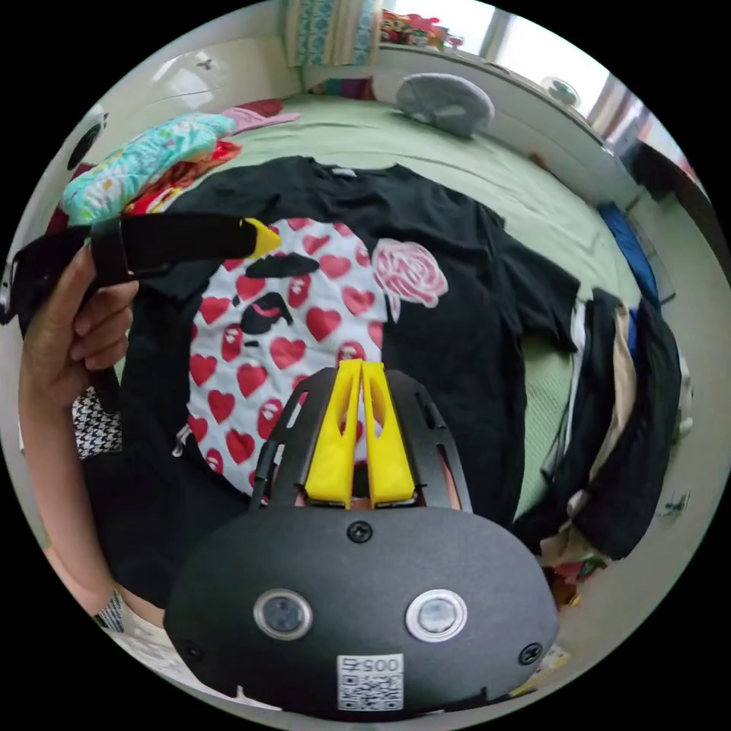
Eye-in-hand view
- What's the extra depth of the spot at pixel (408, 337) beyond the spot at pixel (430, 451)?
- The extra depth of the spot at pixel (408, 337) over the spot at pixel (430, 451) is 139 mm.
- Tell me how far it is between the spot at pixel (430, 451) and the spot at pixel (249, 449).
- Measured in 3D, the distance from the spot at pixel (430, 451) to the spot at pixel (249, 449) is 177 mm.
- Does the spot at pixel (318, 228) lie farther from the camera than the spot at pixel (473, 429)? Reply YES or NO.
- YES
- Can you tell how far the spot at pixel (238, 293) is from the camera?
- The photo places the spot at pixel (238, 293) at a depth of 200 mm.
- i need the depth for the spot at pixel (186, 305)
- Seen from the camera, the spot at pixel (186, 305) lies at a depth of 177 mm.
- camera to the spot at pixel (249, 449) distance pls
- The spot at pixel (249, 449) appears at a camera distance of 174 mm.
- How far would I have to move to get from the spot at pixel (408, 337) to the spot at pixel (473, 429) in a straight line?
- The straight-line distance between the spot at pixel (408, 337) and the spot at pixel (473, 429) is 111 mm.
